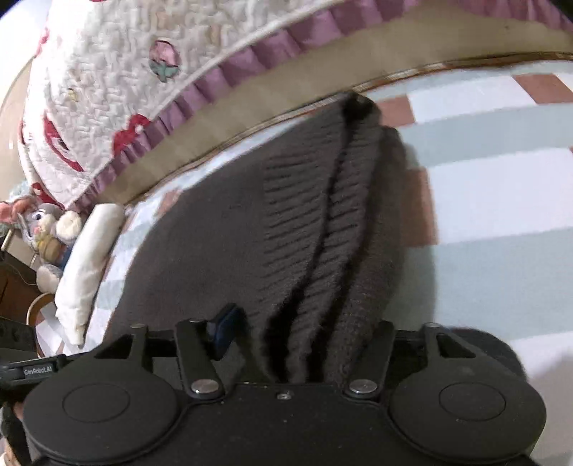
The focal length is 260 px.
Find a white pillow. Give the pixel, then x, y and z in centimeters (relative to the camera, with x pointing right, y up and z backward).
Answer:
[89,258], at (-45.4, -2.1, -51.5)

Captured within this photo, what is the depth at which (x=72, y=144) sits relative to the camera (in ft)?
1.569

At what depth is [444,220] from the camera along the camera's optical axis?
0.156 metres

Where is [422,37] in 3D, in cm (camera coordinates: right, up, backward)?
(17.1, 25.9, -21.9)

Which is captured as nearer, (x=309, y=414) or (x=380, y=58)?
(x=309, y=414)

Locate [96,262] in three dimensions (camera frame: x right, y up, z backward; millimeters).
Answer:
(-441, -30, -527)

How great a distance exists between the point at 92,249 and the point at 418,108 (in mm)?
682

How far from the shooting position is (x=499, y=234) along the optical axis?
0.127 metres

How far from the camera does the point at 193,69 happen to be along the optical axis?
32.8 cm

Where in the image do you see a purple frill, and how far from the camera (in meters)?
(173, 115), 0.413 meters

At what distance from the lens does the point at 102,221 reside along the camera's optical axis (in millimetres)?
573

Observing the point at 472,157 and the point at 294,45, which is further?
the point at 294,45

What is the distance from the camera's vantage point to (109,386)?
0.050m

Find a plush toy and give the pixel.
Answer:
(46, 229)

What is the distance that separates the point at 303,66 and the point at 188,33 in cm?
17.4

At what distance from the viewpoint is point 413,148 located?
0.202 metres

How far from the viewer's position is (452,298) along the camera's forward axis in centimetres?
13.0

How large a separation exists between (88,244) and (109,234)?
6.1 centimetres

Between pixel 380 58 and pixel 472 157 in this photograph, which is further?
pixel 380 58

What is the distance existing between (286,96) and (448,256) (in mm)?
329
